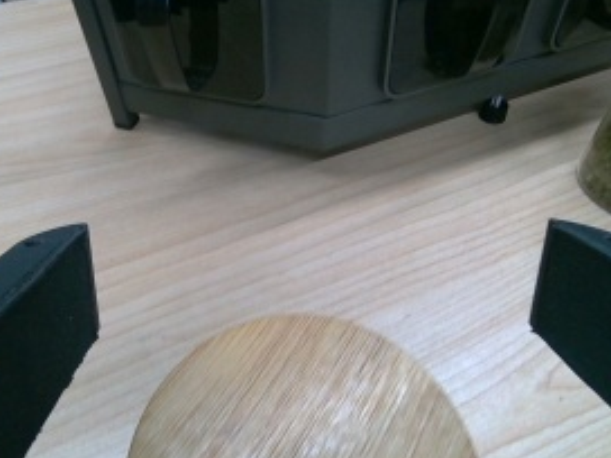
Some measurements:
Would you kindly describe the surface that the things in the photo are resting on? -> They are resting on a light surface with a wood-grain pattern.
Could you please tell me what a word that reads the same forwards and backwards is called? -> It is called a palindrome.
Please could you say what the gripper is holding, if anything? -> Nothing, its jaws are open.
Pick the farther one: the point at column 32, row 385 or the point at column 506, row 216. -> point at column 506, row 216
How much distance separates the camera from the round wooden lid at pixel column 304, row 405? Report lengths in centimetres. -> 9.9
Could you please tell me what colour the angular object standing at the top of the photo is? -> It is a dark grey, close to black.
